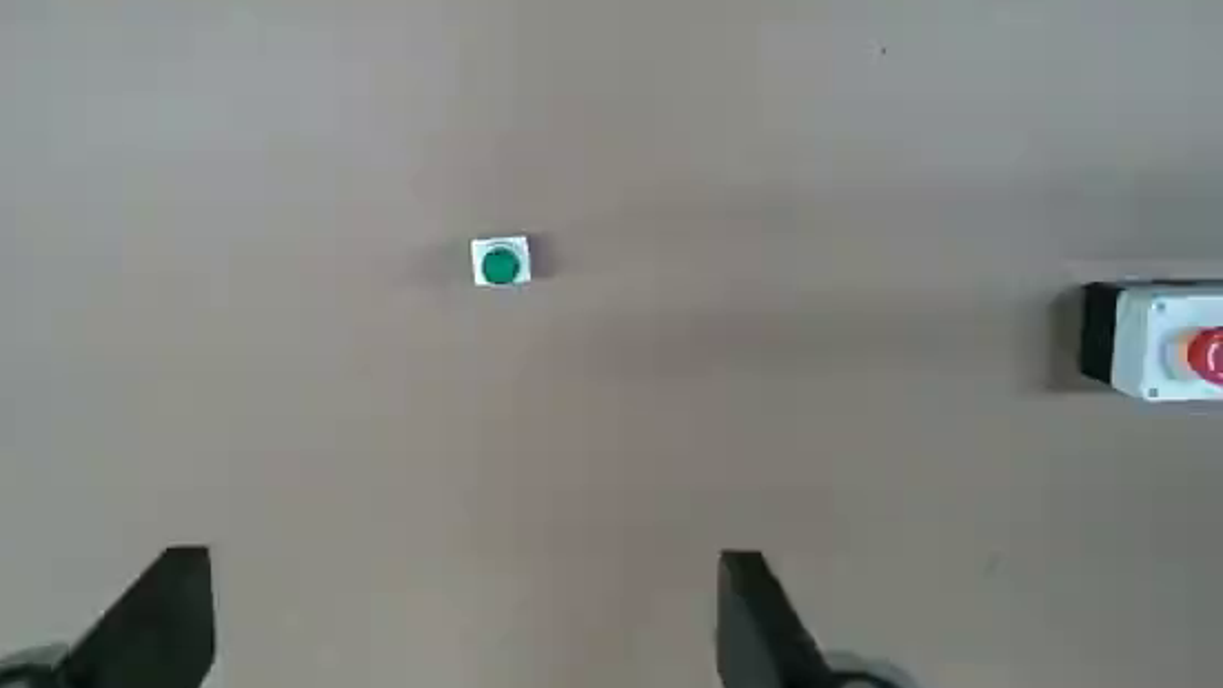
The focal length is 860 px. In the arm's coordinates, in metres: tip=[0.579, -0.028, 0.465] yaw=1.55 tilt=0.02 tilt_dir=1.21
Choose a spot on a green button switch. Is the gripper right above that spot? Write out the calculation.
Green button switch: at (498, 260)
Where the gripper would land: (500, 280)
Gap right in the image ≈ -0.002 m
Gap up in the image ≈ 0.012 m
Image right, in the arm's axes = (cos(yaw), sin(yaw)) = (cos(1.55), sin(1.55)) = (0.021, 1.000)
Image up, in the arm's axes = (-sin(yaw), cos(yaw)) = (-1.000, 0.021)
Move = gap right × image right + gap up × image up = -0.002 × (0.021, 1.000) + 0.012 × (-1.000, 0.021) = (-0.012, -0.002) m
New position = tip + move = (0.579, -0.028) + (-0.012, -0.002) = (0.567, -0.030) m
Distance to move = √((-0.012)² + (-0.002)²) = 0.012 m
Lined up (within 0.02 m)? 0.012 < 0.02, so yes
